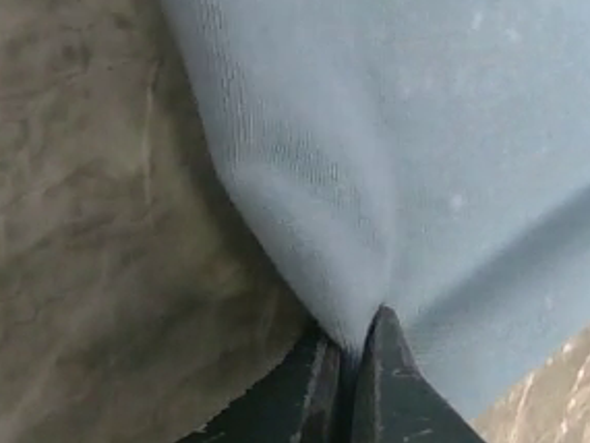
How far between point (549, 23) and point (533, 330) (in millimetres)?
70

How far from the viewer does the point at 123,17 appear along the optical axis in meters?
0.124

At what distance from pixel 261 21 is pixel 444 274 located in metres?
0.070

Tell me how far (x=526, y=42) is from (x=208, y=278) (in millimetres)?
84

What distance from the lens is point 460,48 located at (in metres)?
0.160

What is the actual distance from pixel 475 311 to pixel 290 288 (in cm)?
4.5

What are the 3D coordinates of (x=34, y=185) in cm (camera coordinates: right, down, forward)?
(-3.8, -0.5, 12.4)

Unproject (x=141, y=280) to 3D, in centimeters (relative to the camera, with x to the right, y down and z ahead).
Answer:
(-2.5, 1.0, 13.8)

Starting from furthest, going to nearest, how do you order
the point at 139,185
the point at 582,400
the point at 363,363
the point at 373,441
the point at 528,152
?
the point at 582,400, the point at 528,152, the point at 139,185, the point at 363,363, the point at 373,441

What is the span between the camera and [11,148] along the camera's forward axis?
0.121 metres

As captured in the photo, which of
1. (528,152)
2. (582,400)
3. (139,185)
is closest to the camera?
(139,185)

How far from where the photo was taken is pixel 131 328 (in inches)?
5.51

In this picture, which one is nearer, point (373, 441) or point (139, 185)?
point (373, 441)

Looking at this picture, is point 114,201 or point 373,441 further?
point 114,201

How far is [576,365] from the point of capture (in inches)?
8.84

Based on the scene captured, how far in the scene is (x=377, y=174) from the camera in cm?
15.3

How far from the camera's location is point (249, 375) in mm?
157

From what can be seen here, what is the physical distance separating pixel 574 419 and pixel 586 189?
0.078 metres

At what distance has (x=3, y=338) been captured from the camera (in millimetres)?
128

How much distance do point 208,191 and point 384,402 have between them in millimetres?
59

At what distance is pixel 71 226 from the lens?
0.423 feet

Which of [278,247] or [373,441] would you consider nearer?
[373,441]

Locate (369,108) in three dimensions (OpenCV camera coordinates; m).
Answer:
(0.014, -0.021, 0.150)
